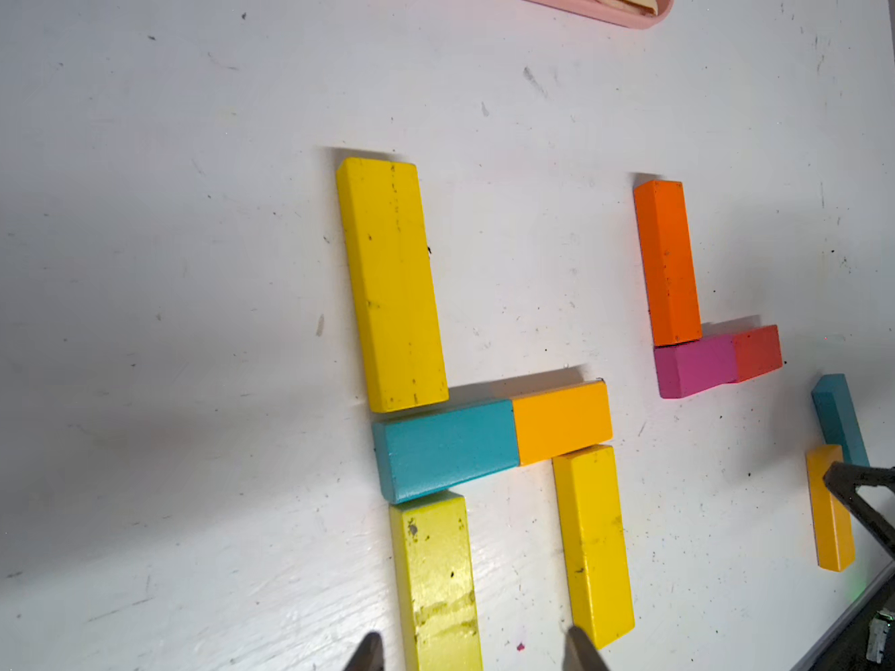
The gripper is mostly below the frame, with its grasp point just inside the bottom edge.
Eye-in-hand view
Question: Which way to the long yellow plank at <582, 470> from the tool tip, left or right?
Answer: right

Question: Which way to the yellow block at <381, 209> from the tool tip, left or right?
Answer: left

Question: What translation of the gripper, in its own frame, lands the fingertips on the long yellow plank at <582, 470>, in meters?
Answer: right 0.055 m, down 0.043 m, forward 0.118 m

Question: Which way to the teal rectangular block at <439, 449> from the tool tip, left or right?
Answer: left

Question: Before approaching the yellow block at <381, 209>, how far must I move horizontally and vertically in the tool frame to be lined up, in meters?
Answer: left 0.034 m, up 0.069 m

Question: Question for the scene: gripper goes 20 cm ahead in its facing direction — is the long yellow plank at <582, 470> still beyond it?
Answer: no

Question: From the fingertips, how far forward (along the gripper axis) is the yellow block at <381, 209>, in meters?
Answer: 0.122 m

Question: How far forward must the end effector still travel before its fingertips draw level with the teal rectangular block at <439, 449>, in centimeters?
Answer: 9.0 cm

